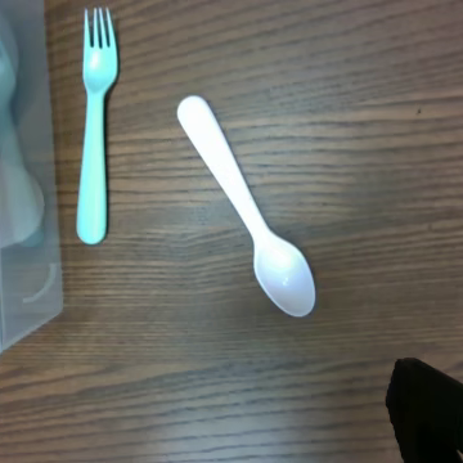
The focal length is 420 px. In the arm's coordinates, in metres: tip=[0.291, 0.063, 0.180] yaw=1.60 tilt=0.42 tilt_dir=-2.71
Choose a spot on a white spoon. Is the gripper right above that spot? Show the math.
White spoon: at (281, 265)
Going straight down, the gripper lands at: (233, 269)
Error right in the image: about 0.030 m
Error up in the image: about 0.004 m
Image right, in the arm's axes = (cos(yaw), sin(yaw)) = (cos(1.60), sin(1.60)) = (-0.029, 1.000)
Image up, in the arm's axes = (-sin(yaw), cos(yaw)) = (-1.000, -0.029)
Move = error right * image right + error up * image up = 0.030 * (-0.029, 1.000) + 0.004 * (-1.000, -0.029) = (-0.005, 0.030) m
Target = tip + move = (0.291, 0.063) + (-0.005, 0.030) = (0.286, 0.093) m
Distance to move = sqrt((-0.005)^2 + 0.030^2) = 0.030 m
Lined up (within 0.02 m)? 0.030 >= 0.02, so no
